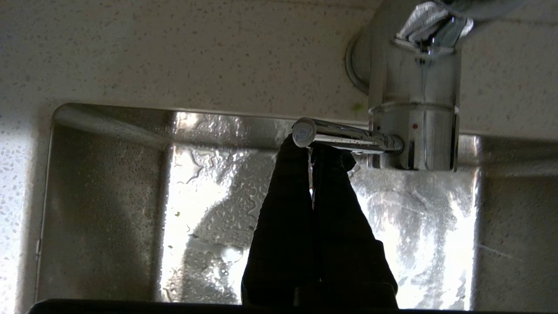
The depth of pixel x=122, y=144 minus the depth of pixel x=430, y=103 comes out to 17 centimetres.
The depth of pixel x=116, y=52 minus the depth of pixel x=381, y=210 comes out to -22 centimetres.
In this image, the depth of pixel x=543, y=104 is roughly 23 centimetres.
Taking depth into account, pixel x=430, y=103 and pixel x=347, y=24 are 11 centimetres apart.
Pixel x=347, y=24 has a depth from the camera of 22 centimetres.
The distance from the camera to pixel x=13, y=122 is 22 centimetres.
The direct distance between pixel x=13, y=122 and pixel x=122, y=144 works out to 11 centimetres.
